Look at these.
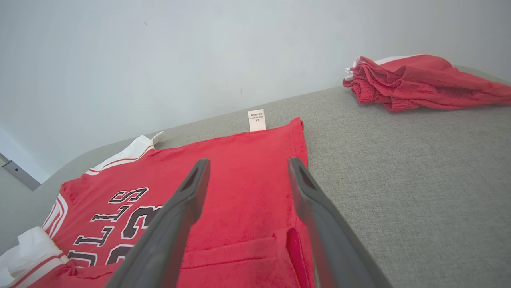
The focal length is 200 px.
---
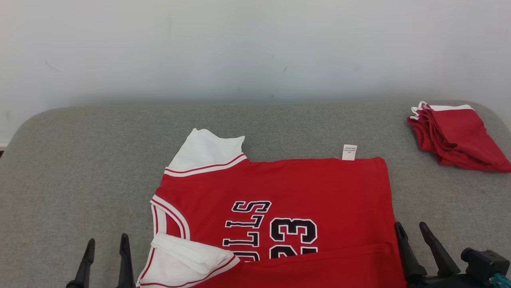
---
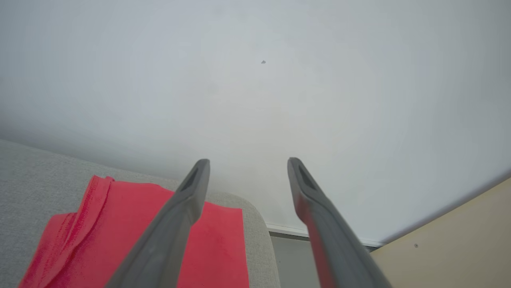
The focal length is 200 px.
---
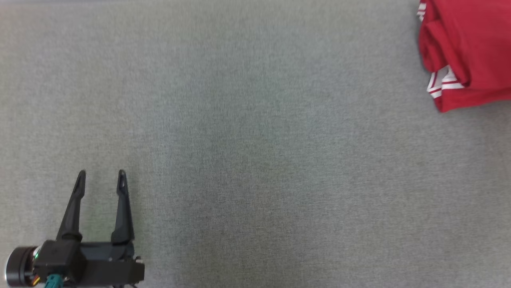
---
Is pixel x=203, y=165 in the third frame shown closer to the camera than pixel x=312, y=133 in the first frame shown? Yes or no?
yes
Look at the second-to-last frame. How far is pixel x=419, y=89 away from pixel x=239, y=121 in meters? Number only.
0.360
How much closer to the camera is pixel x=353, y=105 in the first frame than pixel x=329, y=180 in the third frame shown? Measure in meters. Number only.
0.212
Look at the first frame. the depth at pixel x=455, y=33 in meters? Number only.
0.432
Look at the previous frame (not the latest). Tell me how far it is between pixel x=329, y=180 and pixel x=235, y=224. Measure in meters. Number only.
0.324
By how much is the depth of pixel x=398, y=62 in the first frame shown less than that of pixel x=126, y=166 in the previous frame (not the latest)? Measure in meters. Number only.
0.122
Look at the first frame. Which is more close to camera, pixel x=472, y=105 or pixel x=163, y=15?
pixel x=472, y=105
